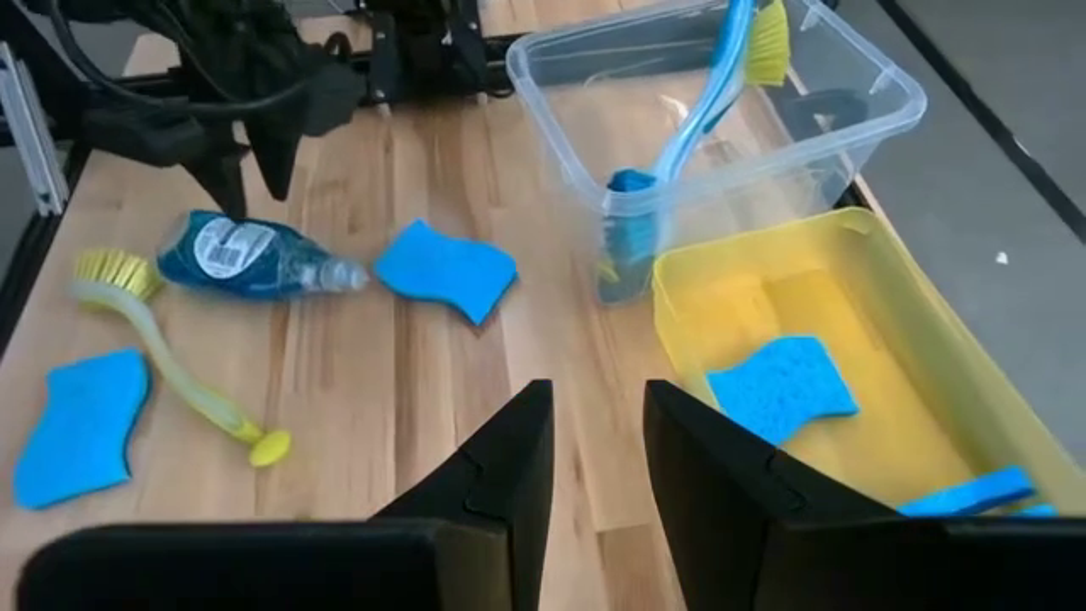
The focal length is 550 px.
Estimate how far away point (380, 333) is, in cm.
44.8
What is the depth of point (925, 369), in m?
0.406
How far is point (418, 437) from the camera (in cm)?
40.1
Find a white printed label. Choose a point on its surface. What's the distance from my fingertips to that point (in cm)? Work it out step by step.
Where the fingertips would meet: at (607, 399), depth ≈ 10.9 cm
White printed label: at (231, 243), depth ≈ 44.7 cm
Ahead = object depth − fingertip depth = 44.7 − 10.9 = 33.8 cm
Right of the fingertips ≈ -27.4 cm
Down from the fingertips ≈ -6.9 cm
Distance = √(ahead² + right² + down²) = √(33.8² + (-27.4)² + (-6.9)²) = 44.1 cm
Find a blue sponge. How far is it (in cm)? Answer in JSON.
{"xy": [438, 269], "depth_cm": 46.2}
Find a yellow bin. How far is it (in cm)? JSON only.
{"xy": [820, 277], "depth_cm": 46.9}
